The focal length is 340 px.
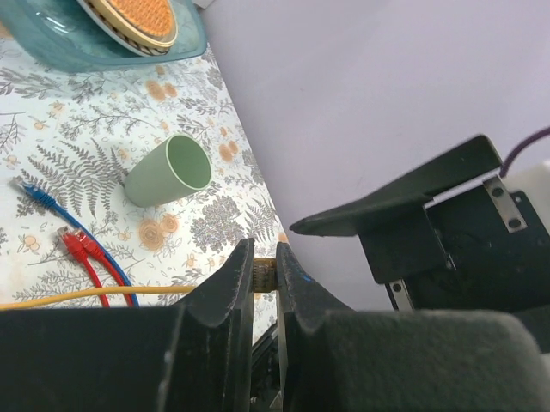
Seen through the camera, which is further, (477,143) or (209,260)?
(209,260)

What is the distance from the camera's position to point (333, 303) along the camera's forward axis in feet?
0.268

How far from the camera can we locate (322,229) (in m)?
0.198

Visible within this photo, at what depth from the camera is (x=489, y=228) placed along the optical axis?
19.3 cm

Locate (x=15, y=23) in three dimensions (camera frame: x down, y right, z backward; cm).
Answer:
(-20.5, -27.9, -36.8)

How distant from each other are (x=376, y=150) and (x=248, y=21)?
429 millimetres

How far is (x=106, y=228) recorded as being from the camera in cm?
41.6

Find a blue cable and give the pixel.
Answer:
(39, 196)

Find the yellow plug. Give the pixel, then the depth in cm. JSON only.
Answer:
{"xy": [265, 273], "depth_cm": 13.0}

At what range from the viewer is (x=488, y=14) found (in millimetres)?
585

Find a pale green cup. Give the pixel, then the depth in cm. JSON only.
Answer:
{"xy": [168, 173], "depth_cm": 40.0}

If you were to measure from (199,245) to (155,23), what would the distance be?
373 millimetres

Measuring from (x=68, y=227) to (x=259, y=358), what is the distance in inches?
14.32

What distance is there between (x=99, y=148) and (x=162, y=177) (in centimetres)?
11.4

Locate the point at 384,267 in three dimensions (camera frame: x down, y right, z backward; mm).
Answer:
(39, 79, -228)

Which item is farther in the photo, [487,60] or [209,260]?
[487,60]

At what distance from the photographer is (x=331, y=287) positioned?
83.5 cm

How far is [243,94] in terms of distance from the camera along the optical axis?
825mm

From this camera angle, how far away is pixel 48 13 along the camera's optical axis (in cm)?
44.8

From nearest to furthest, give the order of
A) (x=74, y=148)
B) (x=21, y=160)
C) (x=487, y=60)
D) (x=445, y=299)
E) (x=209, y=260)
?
1. (x=445, y=299)
2. (x=21, y=160)
3. (x=74, y=148)
4. (x=209, y=260)
5. (x=487, y=60)
